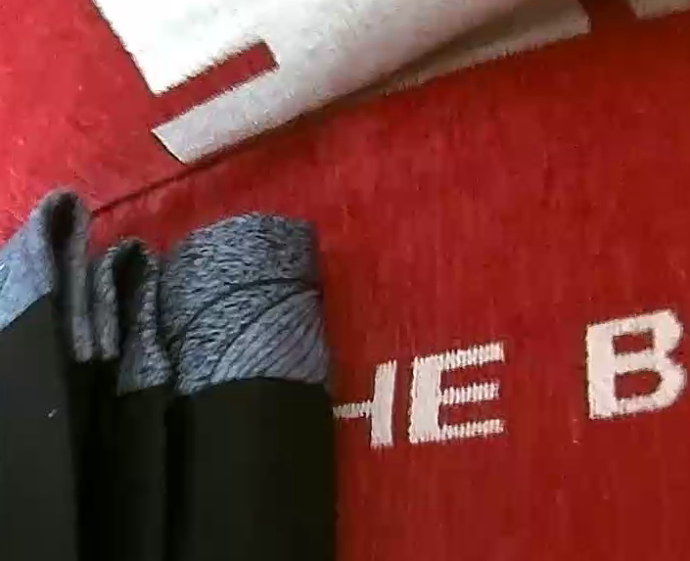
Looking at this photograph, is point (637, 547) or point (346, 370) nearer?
point (637, 547)

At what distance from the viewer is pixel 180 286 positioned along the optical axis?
0.164 metres

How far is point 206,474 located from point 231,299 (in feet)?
0.155

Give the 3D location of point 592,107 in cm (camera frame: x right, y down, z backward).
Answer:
(7.6, -5.5, -16.5)

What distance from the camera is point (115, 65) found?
0.188m

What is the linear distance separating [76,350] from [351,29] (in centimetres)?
12.1

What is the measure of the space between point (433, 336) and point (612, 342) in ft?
0.159

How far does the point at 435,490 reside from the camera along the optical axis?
14.2 cm

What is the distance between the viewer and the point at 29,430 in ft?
0.460

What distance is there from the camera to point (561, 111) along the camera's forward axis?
0.169 meters

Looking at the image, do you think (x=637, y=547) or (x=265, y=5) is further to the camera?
(x=265, y=5)

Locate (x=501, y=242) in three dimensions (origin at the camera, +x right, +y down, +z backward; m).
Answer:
(0.043, -0.012, -0.162)

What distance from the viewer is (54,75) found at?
0.635 feet

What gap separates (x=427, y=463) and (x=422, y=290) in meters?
0.048

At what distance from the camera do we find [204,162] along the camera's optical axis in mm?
221

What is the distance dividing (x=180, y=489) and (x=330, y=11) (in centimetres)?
13.9

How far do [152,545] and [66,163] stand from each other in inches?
6.20

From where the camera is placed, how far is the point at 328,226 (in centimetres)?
19.2

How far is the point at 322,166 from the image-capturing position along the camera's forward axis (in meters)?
0.202

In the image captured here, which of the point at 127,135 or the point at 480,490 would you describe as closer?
the point at 480,490

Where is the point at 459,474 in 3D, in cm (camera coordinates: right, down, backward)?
(3.0, 4.5, -14.1)
